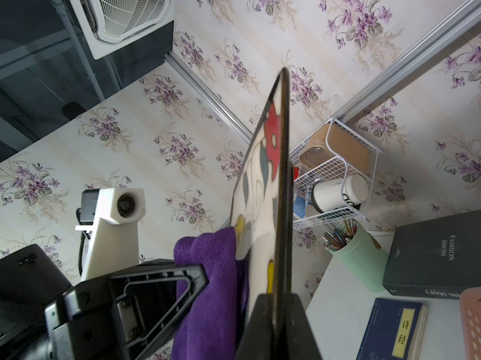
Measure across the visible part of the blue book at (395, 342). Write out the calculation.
Real span ≈ 12.7 cm
Edges: (363, 336), (420, 348)
Span in the image = √((420 - 363)² + (348 - 336)²) = 58 px
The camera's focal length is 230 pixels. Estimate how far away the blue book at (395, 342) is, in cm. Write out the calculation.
Distance from the camera = focal length · real span / span in the image = 230 · 12.7 / 58 = 50.4 cm
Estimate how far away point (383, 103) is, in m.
0.52
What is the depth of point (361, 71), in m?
0.50
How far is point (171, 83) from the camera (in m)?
0.82
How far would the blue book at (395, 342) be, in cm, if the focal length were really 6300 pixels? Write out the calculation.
Distance from the camera = focal length · real span / span in the image = 6300 · 12.7 / 58 = 1379.5 cm
